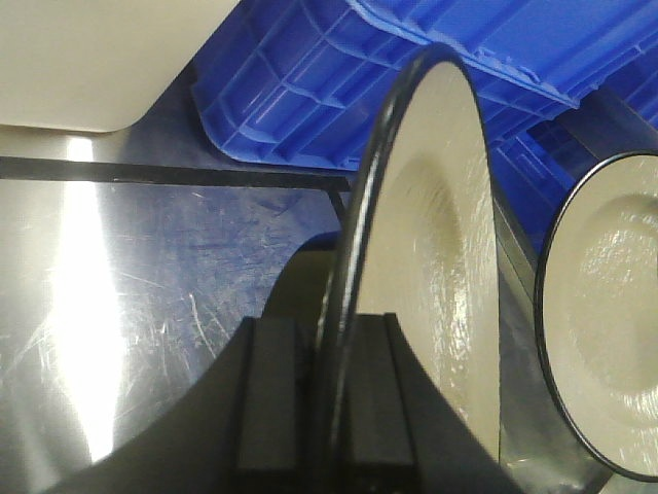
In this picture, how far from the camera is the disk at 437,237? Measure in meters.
The depth is 0.207 m.
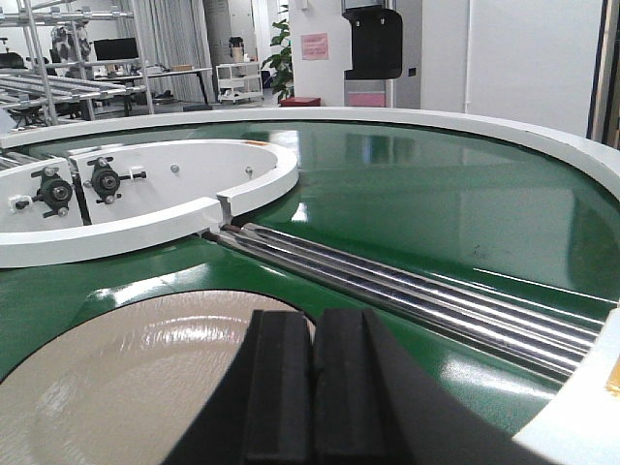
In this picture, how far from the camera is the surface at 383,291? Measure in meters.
The depth is 0.496 m.
